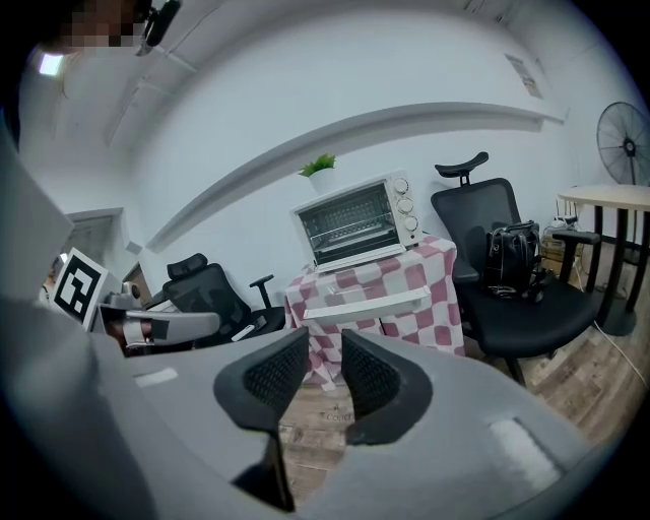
Of the two, the spot at [211, 136] and the white toaster oven at pixel [358, 224], which is closest to the camera?

The nearer one is the white toaster oven at pixel [358, 224].

How much more remote from the camera is the spot at [216, 139] than the spot at [319, 332]?

I'd say 28.5 cm.

Estimate depth: the spot at [313, 291].

Depth: 50.0 cm.

Length of the straight line joining the spot at [313, 291] and the white toaster oven at pixel [358, 224]?

Estimated: 40.4 cm.

